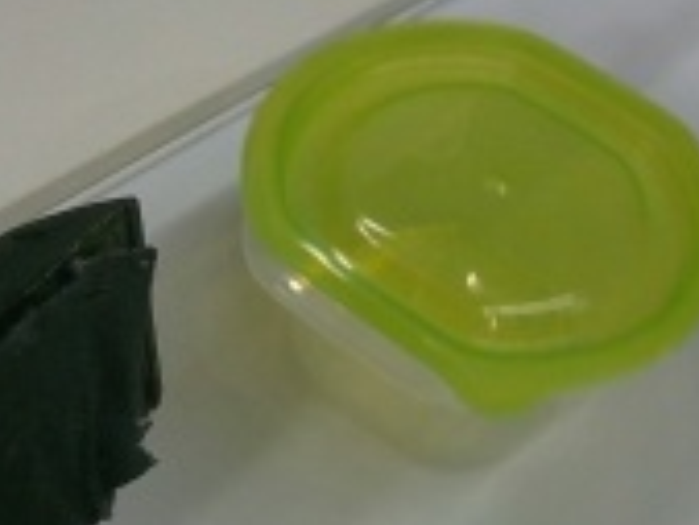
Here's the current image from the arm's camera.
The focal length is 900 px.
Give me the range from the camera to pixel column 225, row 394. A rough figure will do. 0.22 m.
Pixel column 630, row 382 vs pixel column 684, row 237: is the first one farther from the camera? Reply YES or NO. YES.
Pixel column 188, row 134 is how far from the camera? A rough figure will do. 0.26 m.
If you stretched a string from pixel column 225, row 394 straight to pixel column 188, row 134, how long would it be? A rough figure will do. 0.08 m.
